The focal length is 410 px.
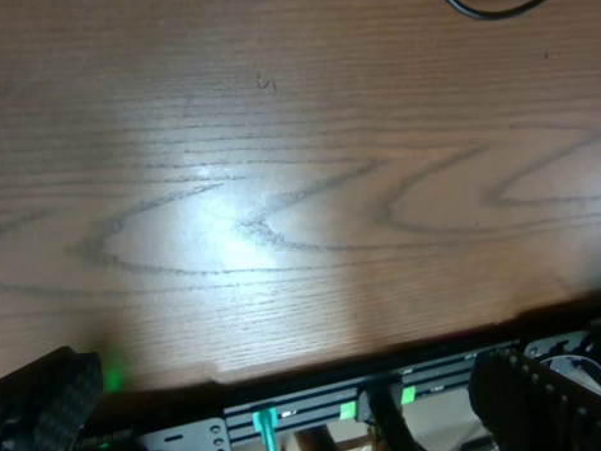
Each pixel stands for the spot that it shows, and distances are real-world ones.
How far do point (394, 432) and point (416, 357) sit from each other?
2.84 inches

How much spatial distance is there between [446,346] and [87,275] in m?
0.333

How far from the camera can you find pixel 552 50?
283 mm

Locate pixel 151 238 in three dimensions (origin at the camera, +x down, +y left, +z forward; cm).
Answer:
(0.9, 10.1, 27.6)

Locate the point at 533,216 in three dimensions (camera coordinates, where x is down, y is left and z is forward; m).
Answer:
(-0.008, -0.201, 0.361)

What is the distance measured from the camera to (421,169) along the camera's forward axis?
30.5 centimetres

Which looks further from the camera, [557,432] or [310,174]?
[310,174]

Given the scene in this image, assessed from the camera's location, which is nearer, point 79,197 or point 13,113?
point 13,113

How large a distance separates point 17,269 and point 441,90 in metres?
0.303

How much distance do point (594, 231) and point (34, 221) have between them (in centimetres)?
46.3

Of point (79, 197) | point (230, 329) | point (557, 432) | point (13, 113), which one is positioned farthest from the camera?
point (230, 329)

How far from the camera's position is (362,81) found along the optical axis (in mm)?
260

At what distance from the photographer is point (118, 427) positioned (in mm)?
340

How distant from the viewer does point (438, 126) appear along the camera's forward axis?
0.951 feet

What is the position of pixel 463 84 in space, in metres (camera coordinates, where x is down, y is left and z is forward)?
(-0.094, -0.109, 0.278)

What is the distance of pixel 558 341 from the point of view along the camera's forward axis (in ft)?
1.405

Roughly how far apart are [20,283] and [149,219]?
0.318 feet

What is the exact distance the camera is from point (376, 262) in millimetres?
340

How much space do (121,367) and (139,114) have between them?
208 mm

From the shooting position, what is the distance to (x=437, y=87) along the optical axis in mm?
275

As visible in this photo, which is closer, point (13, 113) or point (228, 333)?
point (13, 113)

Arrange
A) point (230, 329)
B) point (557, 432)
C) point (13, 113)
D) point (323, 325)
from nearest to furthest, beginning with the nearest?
point (557, 432) → point (13, 113) → point (230, 329) → point (323, 325)

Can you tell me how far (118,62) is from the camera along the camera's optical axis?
21.9 cm
